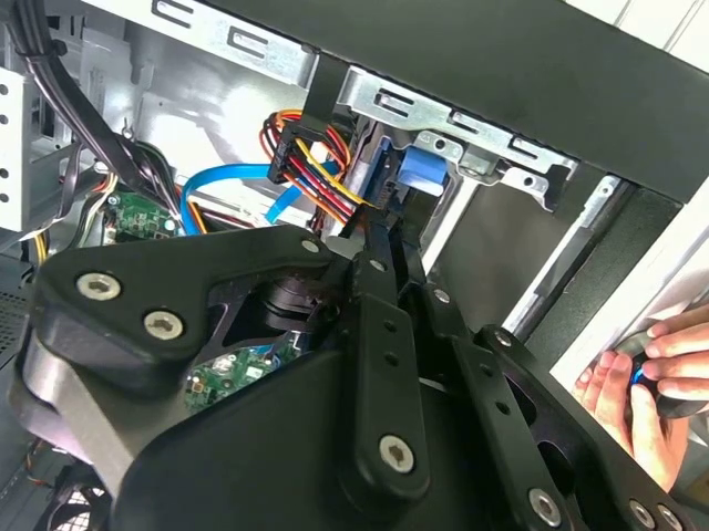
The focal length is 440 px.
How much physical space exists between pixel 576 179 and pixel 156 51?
0.265 meters

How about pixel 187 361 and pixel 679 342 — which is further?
pixel 679 342

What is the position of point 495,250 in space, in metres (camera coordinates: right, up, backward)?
(0.081, 0.007, -0.248)

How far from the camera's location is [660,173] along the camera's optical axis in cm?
14.1

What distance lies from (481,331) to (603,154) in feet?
0.234

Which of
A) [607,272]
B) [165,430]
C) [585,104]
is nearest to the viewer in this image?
[165,430]

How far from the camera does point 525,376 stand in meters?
0.108

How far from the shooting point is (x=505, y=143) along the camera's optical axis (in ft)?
0.465

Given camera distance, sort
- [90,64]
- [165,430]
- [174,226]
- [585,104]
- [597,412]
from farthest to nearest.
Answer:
1. [597,412]
2. [174,226]
3. [90,64]
4. [585,104]
5. [165,430]

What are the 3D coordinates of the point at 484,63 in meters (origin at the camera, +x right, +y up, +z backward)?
(0.039, 0.058, -0.127)

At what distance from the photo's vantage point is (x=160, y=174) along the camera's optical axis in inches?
9.69

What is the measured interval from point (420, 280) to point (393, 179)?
0.150ft

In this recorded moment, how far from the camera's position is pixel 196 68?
0.285m

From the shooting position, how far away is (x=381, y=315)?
0.094 meters

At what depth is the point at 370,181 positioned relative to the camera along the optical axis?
171mm

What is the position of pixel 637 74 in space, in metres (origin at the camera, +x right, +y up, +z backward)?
(0.084, 0.056, -0.128)

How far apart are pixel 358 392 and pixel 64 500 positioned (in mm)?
386

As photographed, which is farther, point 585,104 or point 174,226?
point 174,226

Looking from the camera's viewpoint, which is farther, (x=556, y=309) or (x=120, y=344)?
(x=556, y=309)

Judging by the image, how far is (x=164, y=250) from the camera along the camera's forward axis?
0.084m

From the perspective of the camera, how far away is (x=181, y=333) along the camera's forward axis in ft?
0.226

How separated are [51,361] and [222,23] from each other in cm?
10.3

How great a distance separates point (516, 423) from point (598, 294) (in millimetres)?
103
